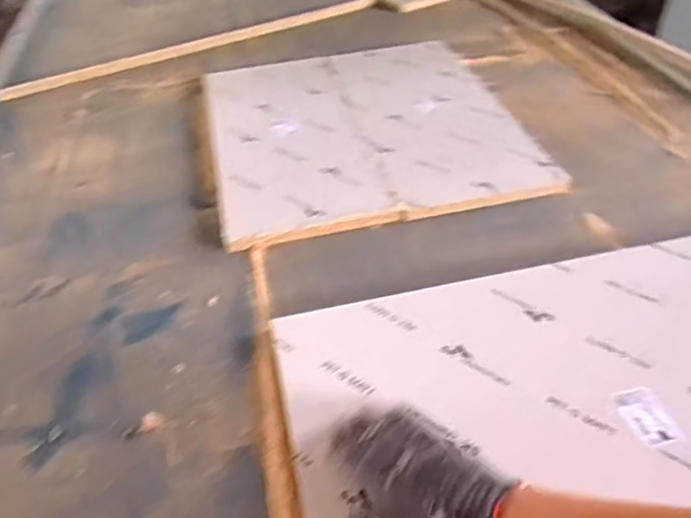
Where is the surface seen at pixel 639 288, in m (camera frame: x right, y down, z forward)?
(0.352, 0.036, 0.684)

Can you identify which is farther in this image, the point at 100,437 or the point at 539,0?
the point at 539,0

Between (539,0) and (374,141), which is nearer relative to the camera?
(374,141)

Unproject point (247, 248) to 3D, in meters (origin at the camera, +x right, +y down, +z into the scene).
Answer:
(-0.138, -0.014, 0.801)

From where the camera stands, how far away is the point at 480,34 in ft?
4.518

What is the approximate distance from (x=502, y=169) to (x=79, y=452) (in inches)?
27.85

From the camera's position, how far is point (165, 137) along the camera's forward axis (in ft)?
3.479

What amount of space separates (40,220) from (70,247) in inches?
4.09

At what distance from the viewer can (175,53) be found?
136.7 cm

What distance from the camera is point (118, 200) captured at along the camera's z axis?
91.6 centimetres

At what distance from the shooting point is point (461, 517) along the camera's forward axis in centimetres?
44.2

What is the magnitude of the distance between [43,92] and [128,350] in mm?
856

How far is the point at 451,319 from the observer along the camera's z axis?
659 millimetres

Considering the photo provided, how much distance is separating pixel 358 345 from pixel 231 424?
16.6cm

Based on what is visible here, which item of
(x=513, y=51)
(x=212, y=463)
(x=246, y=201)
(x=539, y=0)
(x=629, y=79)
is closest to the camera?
(x=212, y=463)

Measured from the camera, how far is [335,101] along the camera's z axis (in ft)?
3.667

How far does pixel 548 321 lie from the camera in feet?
2.164

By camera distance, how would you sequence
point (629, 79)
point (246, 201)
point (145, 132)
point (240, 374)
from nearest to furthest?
point (240, 374) < point (246, 201) < point (145, 132) < point (629, 79)

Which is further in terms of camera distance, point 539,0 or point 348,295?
point 539,0

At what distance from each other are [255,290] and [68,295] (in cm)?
24.5

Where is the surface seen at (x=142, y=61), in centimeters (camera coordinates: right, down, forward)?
(-48.5, -47.2, 135.0)

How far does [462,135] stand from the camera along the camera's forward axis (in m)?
0.990

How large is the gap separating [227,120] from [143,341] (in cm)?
52.3
